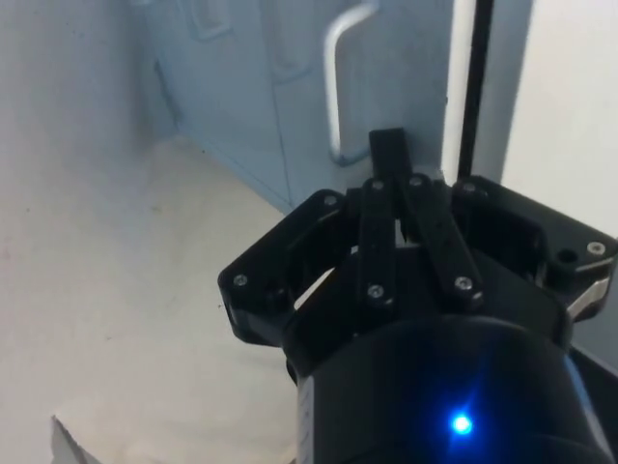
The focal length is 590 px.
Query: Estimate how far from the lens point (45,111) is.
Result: About 46.0 cm from the camera.
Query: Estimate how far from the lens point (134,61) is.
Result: About 48.4 cm from the camera.
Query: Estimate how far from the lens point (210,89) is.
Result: About 43.2 cm from the camera.
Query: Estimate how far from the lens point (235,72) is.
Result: About 38.1 cm from the camera.
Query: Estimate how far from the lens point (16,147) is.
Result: About 46.0 cm from the camera.
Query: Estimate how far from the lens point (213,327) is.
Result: About 72.9 cm from the camera.
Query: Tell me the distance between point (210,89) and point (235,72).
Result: I get 5.6 cm.
